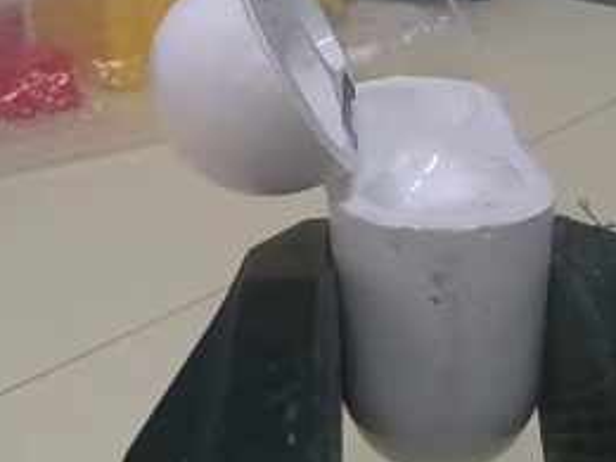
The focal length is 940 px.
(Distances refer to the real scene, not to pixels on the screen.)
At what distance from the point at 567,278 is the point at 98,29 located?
470 millimetres

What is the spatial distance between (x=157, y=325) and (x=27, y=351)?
3.9cm

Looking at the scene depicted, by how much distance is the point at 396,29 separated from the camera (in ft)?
1.891

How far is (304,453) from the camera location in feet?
0.208

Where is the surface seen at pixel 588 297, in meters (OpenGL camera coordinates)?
(0.023, -0.005, -0.075)

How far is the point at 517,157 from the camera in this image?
0.273 ft

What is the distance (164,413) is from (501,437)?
3.2cm

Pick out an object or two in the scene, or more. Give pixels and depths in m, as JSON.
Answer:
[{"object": "lid", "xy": [242, 74], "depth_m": 0.078}]

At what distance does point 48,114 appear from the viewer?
17.62 inches

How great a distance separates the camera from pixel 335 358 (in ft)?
0.249

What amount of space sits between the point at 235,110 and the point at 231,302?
16 millimetres

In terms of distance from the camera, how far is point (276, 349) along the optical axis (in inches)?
2.81

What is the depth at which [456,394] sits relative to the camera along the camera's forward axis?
8.0 centimetres

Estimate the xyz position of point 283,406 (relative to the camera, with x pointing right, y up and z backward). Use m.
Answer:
(-0.002, -0.012, -0.067)

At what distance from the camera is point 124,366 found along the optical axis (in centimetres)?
27.5
